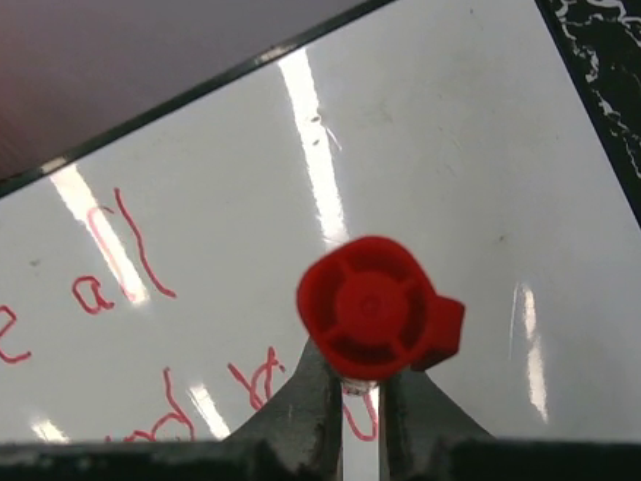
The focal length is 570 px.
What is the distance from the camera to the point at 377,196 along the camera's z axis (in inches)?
10.90

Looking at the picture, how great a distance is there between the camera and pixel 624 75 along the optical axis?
461mm

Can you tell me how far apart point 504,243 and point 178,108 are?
18.3 centimetres

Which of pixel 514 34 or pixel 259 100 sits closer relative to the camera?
pixel 514 34

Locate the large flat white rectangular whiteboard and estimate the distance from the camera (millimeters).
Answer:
[484,133], 266 millimeters

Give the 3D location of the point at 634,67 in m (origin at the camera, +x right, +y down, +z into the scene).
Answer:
(0.262, -0.145, 0.462)

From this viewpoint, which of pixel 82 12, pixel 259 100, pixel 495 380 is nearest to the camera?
pixel 495 380

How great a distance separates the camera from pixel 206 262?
30.5 cm

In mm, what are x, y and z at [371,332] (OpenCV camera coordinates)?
(6, 11, 65)

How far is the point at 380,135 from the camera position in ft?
0.923

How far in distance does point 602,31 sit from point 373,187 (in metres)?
0.359

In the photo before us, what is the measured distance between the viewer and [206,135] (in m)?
0.310

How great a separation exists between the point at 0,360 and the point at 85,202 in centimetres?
10.2

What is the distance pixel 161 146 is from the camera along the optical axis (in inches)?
12.44

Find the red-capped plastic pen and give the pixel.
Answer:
(370, 307)

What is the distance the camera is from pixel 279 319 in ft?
0.937

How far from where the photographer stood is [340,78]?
292mm

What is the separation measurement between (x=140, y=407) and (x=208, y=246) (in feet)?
0.305

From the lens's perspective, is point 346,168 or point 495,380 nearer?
point 495,380
